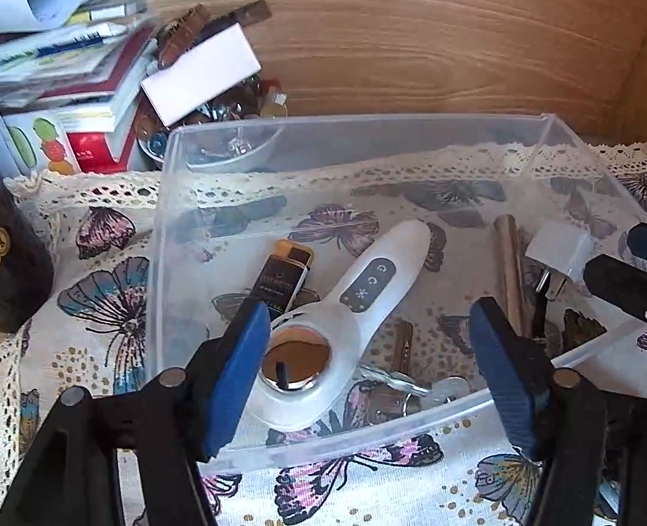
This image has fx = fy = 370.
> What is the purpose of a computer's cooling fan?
To prevent components from overheating.
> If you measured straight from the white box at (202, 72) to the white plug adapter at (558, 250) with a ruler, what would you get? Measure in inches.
9 in
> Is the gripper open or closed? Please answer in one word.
Open
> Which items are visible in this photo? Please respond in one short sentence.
The photo shows a clear plastic bin holding a white handheld device and other small items, a butterfly-patterned cloth, a stack of books and papers, a bowl of trinkets, and a gripper.
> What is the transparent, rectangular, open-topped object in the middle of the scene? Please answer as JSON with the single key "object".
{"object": "plastic bin"}
